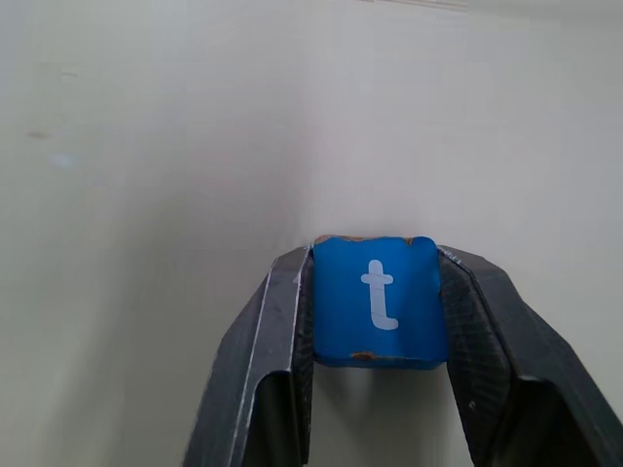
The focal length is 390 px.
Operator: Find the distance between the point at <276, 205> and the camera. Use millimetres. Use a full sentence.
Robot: From the lens, the point at <276, 205> is about 113 mm away.
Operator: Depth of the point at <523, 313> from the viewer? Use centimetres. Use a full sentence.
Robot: Along the camera's viewing axis, the point at <523, 313> is 6.6 cm out.
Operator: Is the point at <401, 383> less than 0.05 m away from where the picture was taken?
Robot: No
